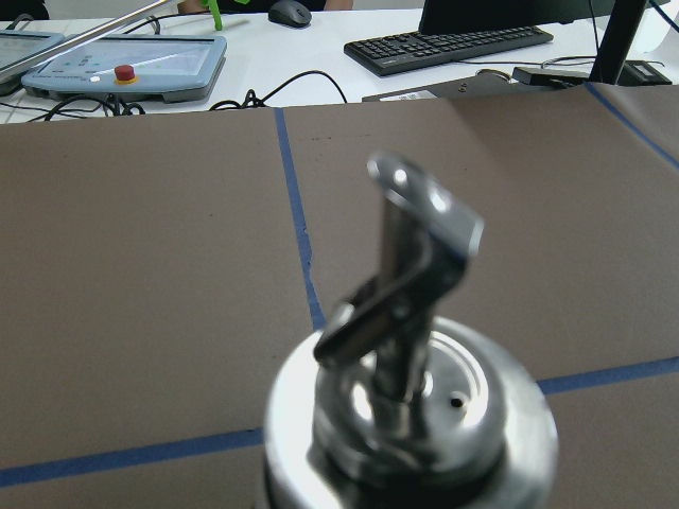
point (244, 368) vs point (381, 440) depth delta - 15.0 cm
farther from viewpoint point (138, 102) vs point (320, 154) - Point (138, 102)
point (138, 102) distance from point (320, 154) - 42.8 cm
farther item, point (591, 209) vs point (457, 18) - Point (457, 18)
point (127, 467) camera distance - 26.1 cm
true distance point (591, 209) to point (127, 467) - 42.0 cm
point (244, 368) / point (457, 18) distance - 56.8 cm
